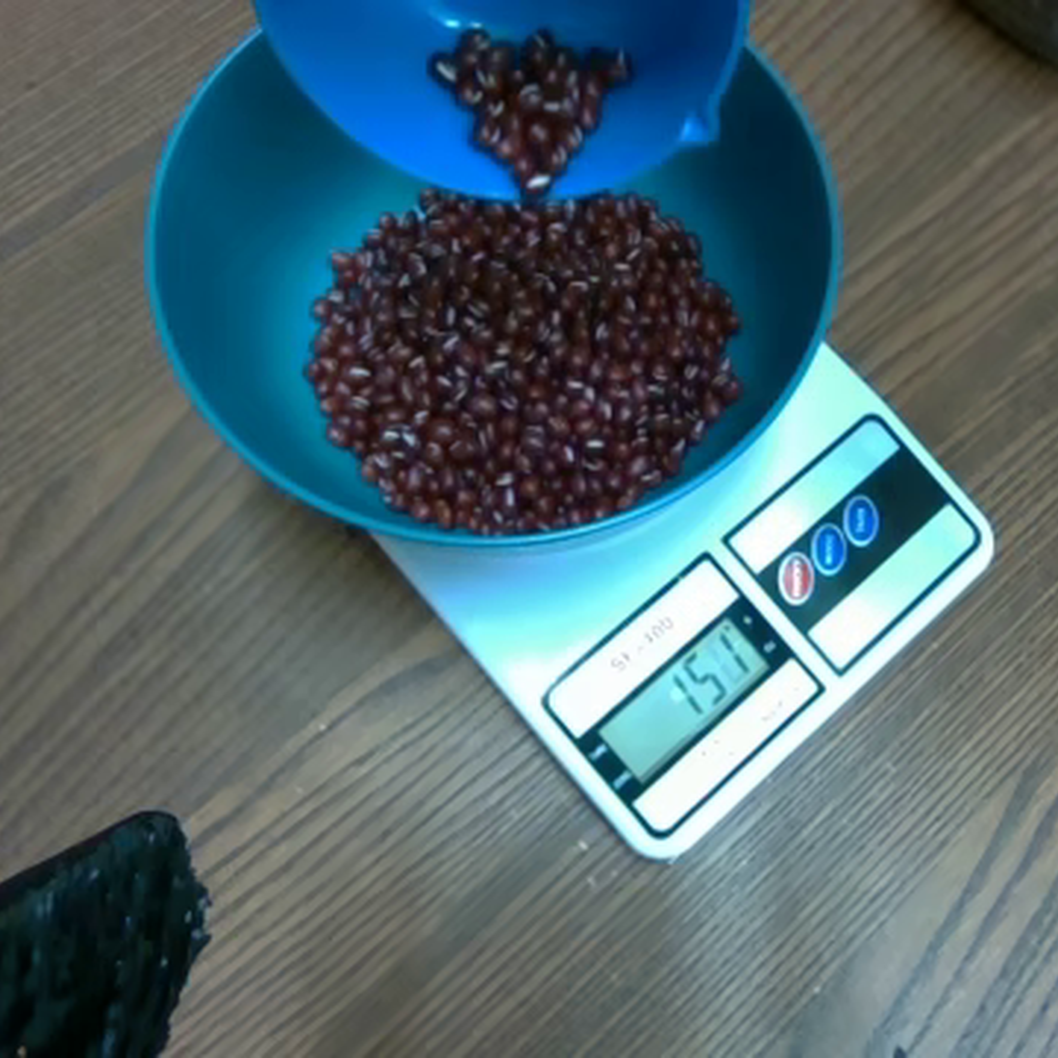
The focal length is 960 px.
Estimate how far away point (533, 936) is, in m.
0.28
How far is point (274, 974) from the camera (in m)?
0.27
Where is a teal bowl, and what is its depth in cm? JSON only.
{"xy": [271, 192], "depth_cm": 26.6}
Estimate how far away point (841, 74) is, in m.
0.38
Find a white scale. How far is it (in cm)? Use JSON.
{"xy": [677, 636], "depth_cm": 28.9}
